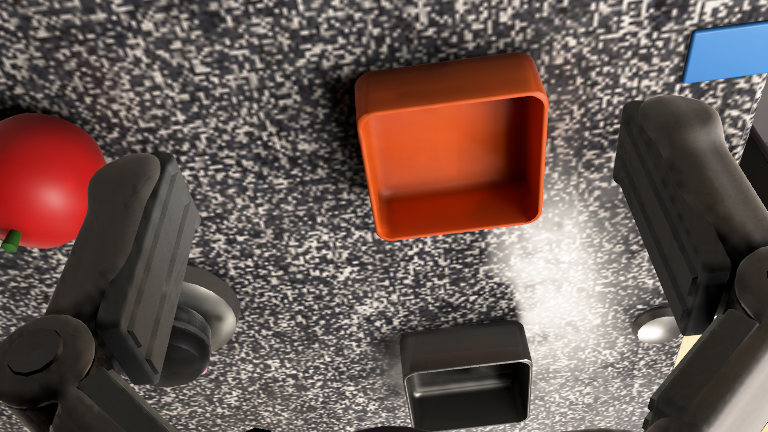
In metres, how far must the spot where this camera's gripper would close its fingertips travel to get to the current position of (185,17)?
0.287

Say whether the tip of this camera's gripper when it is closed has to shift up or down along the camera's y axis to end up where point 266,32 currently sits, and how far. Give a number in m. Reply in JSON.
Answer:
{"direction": "up", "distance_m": 0.086}

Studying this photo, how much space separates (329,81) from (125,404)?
0.335 m

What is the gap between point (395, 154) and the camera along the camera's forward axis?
0.443 meters

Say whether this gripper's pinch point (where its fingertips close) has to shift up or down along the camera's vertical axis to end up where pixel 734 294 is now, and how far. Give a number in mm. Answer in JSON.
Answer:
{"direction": "down", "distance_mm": 19}

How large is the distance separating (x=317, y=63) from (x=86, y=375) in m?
0.323

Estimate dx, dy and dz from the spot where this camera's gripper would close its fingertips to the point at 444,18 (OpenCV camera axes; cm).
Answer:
(2.9, -9.4, 26.1)

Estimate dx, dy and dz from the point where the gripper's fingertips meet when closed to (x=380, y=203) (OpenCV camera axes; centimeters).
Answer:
(-0.5, 0.1, 33.9)

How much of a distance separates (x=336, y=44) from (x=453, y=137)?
0.093 m

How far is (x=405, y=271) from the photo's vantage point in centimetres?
52.8

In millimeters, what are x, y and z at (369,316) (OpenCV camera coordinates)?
(-11, 78, 564)

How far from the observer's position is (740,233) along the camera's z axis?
0.296 feet

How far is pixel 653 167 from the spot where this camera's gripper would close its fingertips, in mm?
40

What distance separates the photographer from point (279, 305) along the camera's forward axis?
547 millimetres

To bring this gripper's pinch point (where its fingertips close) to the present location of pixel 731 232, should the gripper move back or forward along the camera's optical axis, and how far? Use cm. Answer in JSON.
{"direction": "back", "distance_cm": 2.9}

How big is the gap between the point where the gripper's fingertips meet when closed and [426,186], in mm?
344

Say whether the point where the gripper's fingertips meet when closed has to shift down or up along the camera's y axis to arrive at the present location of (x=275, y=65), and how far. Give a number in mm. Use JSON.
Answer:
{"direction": "up", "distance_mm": 72}

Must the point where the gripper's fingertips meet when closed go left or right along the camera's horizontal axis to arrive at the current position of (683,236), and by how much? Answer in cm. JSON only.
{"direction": "right", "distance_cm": 3.6}

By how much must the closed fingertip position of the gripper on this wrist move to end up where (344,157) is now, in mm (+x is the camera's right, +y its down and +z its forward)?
(-27, -26, 326)

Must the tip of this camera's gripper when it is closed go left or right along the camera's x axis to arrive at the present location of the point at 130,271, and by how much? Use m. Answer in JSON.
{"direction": "left", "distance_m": 0.037}
